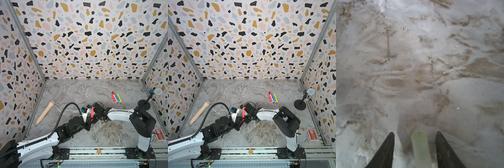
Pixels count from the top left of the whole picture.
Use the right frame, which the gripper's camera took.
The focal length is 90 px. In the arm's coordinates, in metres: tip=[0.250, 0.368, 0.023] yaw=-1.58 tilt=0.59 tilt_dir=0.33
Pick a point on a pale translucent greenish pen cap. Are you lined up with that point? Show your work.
Pale translucent greenish pen cap: pixel (421, 146)
Spot straight below the gripper: (416, 135)
Error right in the image ≈ 0.004 m
Error up in the image ≈ -0.010 m
Image right, in the arm's axes = (cos(yaw), sin(yaw)) = (cos(-1.58), sin(-1.58)) = (-0.009, -1.000)
Image up, in the arm's axes = (-sin(yaw), cos(yaw)) = (1.000, -0.009)
Move = error right × image right + error up × image up = 0.004 × (-0.009, -1.000) + (-0.010) × (1.000, -0.009) = (-0.010, -0.004) m
New position = tip + move = (0.250, 0.368) + (-0.010, -0.004) = (0.240, 0.364) m
Length of the move = √((-0.010)² + (-0.004)²) = 0.011 m
Lined up (within 0.02 m)? 0.011 < 0.02, so yes
